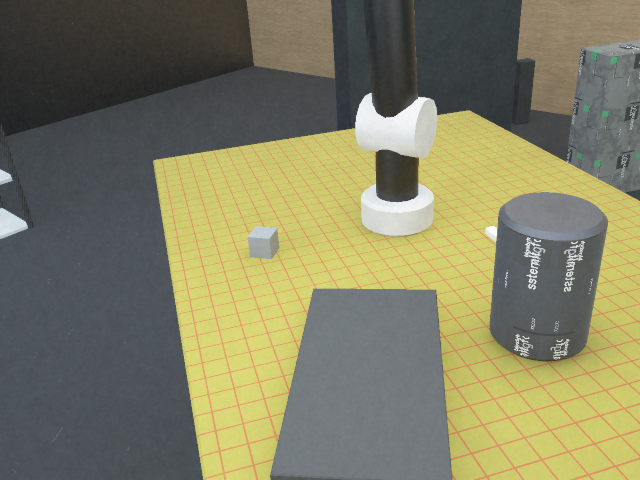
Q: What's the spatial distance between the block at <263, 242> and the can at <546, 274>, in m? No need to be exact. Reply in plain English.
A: The distance separating the block at <263, 242> and the can at <546, 274> is roughly 0.29 m.
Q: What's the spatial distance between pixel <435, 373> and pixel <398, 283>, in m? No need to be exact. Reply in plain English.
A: The distance separating pixel <435, 373> and pixel <398, 283> is roughly 0.15 m.
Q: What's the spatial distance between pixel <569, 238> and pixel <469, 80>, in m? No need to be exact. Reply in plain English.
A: The distance separating pixel <569, 238> and pixel <469, 80> is roughly 1.68 m.
